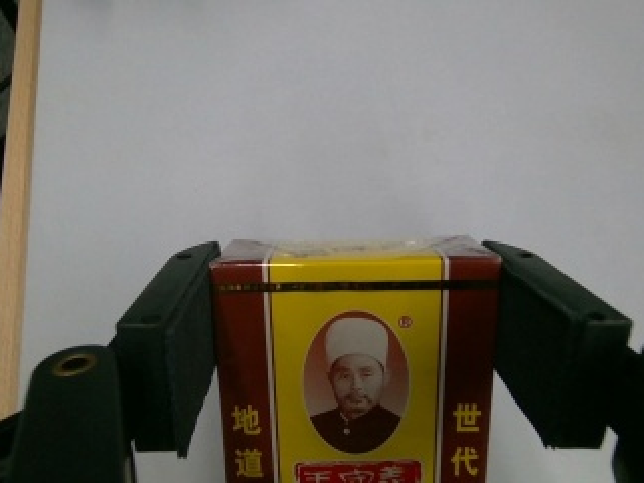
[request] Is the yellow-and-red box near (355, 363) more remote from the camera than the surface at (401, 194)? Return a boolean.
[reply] False
